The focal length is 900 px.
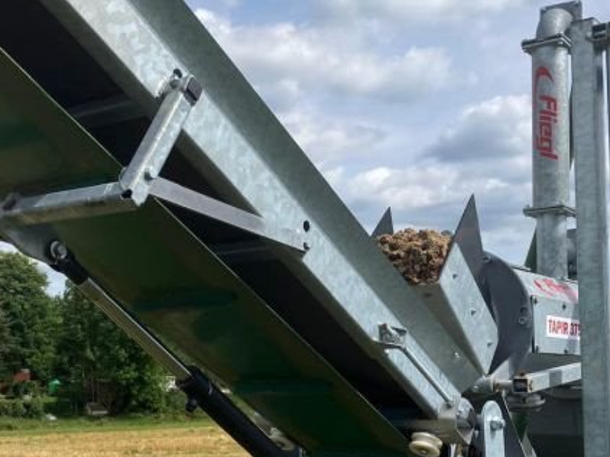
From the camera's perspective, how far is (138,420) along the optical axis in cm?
4832

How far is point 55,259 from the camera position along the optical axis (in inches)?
98.2

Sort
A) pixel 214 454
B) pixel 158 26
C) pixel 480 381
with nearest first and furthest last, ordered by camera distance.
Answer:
pixel 158 26 → pixel 480 381 → pixel 214 454

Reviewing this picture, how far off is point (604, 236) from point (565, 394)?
105 cm

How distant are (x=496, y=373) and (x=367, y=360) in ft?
2.67

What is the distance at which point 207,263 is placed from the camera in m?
2.63

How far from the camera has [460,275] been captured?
3288mm

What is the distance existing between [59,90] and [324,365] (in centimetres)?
119

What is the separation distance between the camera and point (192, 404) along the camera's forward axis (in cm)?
277

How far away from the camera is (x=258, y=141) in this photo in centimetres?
255

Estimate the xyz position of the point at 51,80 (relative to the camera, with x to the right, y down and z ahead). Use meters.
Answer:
(-0.65, -0.38, 2.41)

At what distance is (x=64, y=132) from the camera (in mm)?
2277

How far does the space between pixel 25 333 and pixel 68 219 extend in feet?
210

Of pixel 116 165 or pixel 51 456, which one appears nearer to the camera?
pixel 116 165

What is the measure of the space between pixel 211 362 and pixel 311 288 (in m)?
0.66

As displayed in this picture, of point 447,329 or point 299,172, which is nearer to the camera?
point 299,172

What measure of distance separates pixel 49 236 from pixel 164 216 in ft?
1.19

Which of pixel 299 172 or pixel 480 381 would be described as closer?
pixel 299 172

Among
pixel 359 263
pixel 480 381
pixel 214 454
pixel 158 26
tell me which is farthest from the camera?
pixel 214 454

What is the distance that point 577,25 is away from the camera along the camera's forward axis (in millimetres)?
3666

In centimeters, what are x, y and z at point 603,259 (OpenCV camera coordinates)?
(118, 12, 351)

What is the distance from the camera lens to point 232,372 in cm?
321

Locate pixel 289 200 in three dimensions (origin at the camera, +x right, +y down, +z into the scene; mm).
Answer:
(-42, -79, 2619)
